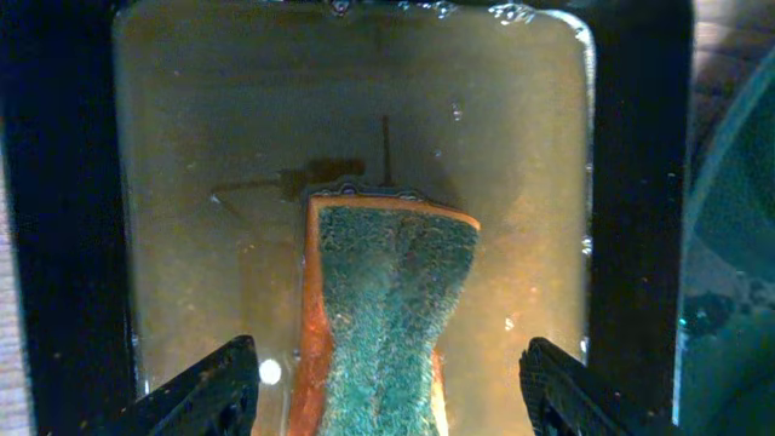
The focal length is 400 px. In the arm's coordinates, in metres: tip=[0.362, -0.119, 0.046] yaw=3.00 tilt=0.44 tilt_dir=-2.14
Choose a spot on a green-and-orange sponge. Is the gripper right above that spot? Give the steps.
Green-and-orange sponge: pixel (388, 279)
Spot straight below the gripper: (372, 327)
Gap right in the image: about 0.004 m
Gap up in the image: about 0.015 m
Image right, in the arm's axes = (cos(yaw), sin(yaw)) = (cos(3.00), sin(3.00)) = (-0.990, 0.141)
Image up, in the arm's axes = (-sin(yaw), cos(yaw)) = (-0.141, -0.990)
Move = gap right * image right + gap up * image up = 0.004 * (-0.990, 0.141) + 0.015 * (-0.141, -0.990) = (-0.006, -0.014) m
Goal = tip + move = (0.362, -0.119) + (-0.006, -0.014) = (0.356, -0.133) m
Length of the move = sqrt((-0.006)^2 + (-0.014)^2) = 0.015 m
Lined up (within 0.02 m)? 0.015 < 0.02, so yes
